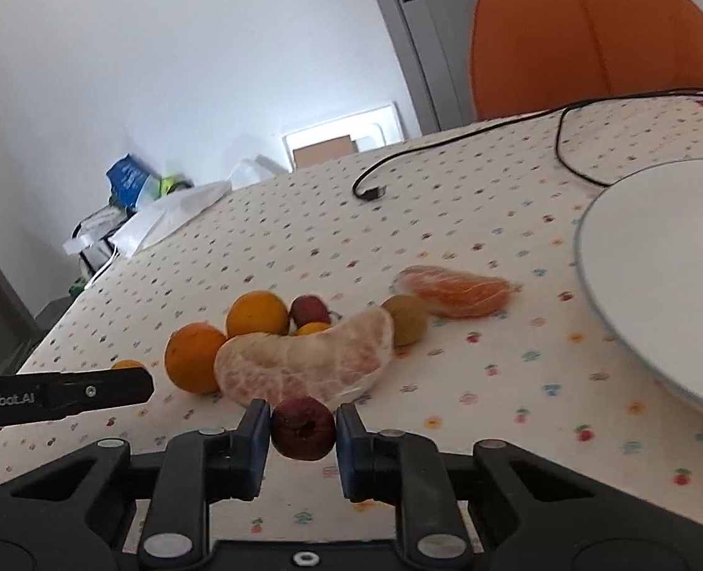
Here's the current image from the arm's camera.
what's the real distance the white plate @ column 681, row 288 to the dark red fruit @ column 303, row 428
No need to be exact. -> About 8 inches
What is the distance between the surface at column 186, row 3 and the surface at column 247, row 106, measured point to point? No need to be exact. -> About 20 inches
What is the depth value of the white plate @ column 681, row 288? No need to be exact. -> About 8 inches
Tell me if the surface at column 673, row 210 is nearer to the camera than 6 inches. -> No
Who's farther from the camera here, the dark red fruit @ column 303, row 428 or the surface at column 699, row 205? -> The surface at column 699, row 205
Compute the depth of the surface at column 159, row 428 in camera coordinates. No need to be exact. -> About 10 inches
So how far away from us is the surface at column 576, row 352 in this picture? No need to be exact. -> About 8 inches
